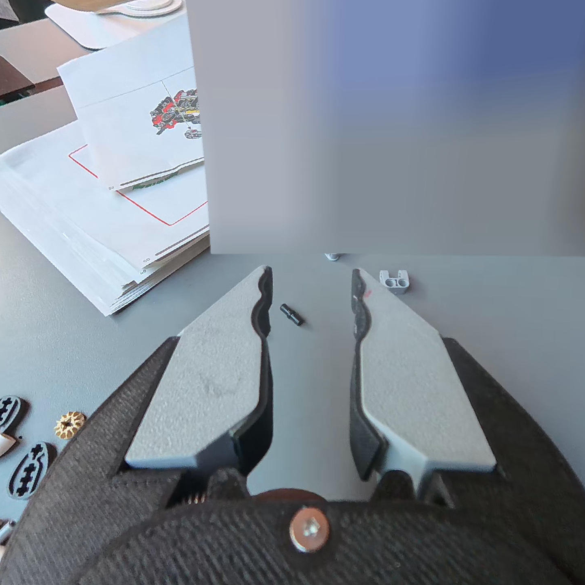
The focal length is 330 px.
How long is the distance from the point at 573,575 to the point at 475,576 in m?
0.017

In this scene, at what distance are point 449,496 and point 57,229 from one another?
274mm

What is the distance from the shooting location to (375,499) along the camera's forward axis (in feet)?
0.182

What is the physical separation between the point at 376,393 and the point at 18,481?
6.69 inches

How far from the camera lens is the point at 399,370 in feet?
0.264

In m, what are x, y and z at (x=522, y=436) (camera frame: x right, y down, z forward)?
(0.048, 0.030, 0.063)

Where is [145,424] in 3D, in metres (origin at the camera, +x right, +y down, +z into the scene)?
(-0.031, 0.028, 0.071)

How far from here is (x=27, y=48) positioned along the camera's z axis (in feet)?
1.323

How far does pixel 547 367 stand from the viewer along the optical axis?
172 mm

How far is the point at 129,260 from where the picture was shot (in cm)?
20.1

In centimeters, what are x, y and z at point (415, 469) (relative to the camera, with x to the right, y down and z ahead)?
(2.4, 3.5, 6.1)

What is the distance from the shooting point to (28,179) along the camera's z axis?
265mm

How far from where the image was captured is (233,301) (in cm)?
11.0

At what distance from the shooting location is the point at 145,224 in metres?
0.227

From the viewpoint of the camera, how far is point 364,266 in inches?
8.51

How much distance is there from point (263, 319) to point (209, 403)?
39mm
